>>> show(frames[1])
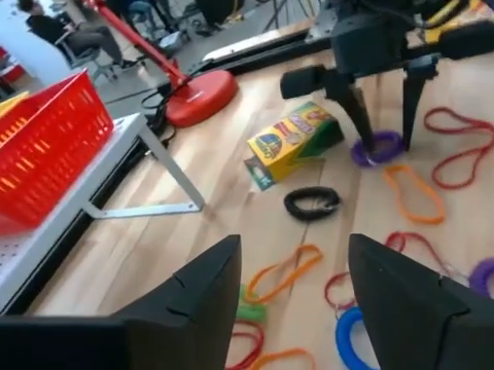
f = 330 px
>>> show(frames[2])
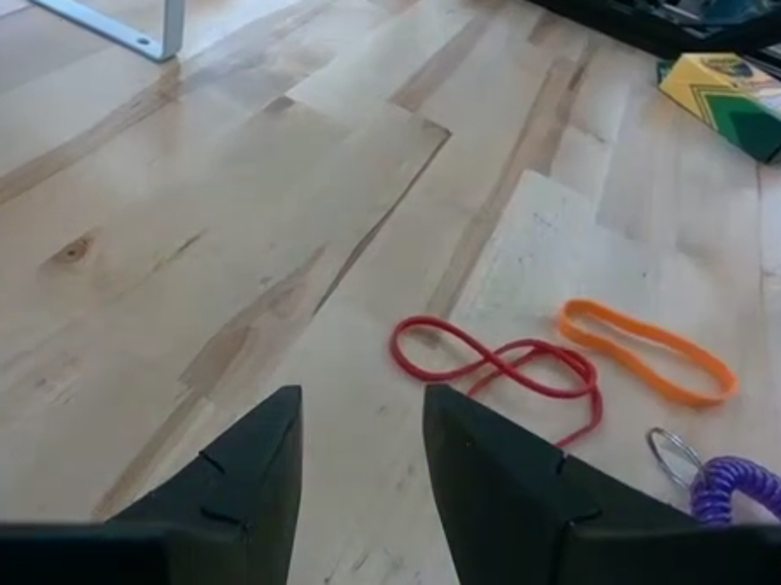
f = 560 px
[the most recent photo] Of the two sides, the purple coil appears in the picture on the right.
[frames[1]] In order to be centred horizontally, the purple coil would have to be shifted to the left.
